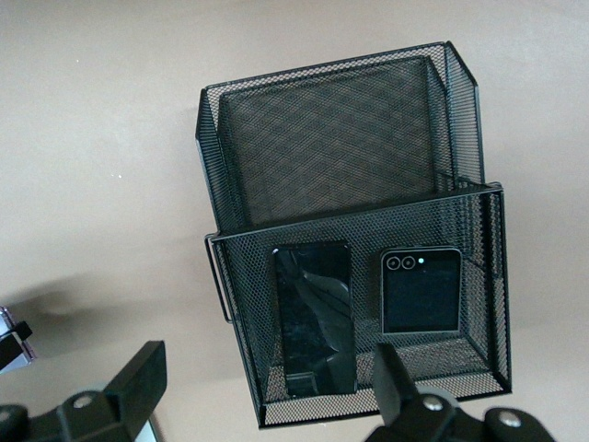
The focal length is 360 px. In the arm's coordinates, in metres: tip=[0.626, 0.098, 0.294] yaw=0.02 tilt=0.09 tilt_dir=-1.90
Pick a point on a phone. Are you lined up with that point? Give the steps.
Phone: pixel (314, 278)
Spot straight below the gripper: (288, 254)
Offset right in the image ≈ 0.024 m
Offset up in the image ≈ -0.022 m
Image right, in the arm's axes = (cos(yaw), sin(yaw)) = (cos(0.02), sin(0.02)) = (1.000, 0.020)
Image up, in the arm's axes = (-sin(yaw), cos(yaw)) = (-0.020, 1.000)
Move = offset right × image right + offset up × image up = 0.024 × (1.000, 0.020) + (-0.022) × (-0.020, 1.000) = (0.024, -0.022) m
Target = tip + move = (0.626, 0.098) + (0.024, -0.022) = (0.650, 0.076) m
Length of the move = √(0.024² + (-0.022)²) = 0.033 m
Lined up (within 0.02 m)? 0.033 ≥ 0.02, so no
